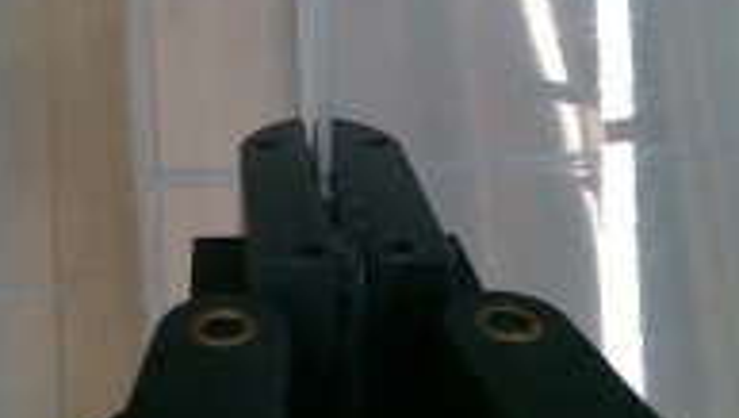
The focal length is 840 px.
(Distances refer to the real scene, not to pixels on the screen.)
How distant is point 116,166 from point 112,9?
0.06 meters

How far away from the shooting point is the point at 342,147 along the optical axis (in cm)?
10.8

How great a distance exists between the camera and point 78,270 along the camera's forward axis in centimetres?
27.2

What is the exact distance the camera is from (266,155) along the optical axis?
0.11 meters

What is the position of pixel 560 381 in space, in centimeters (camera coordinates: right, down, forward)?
(1.4, 1.3, 6.7)

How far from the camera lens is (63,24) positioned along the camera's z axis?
0.28m

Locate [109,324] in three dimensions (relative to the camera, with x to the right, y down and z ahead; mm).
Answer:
(-87, 39, 274)

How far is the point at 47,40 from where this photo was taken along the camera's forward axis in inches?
10.79

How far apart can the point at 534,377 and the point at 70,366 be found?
0.23 meters

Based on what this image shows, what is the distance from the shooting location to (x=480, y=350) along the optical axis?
0.231ft

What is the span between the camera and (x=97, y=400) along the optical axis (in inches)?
10.70

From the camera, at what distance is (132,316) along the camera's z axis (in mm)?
276

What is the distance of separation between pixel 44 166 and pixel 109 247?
0.04 m

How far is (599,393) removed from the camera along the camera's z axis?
6.7 centimetres

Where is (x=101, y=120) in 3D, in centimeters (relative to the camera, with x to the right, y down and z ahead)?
(-9.3, -3.0, 27.7)
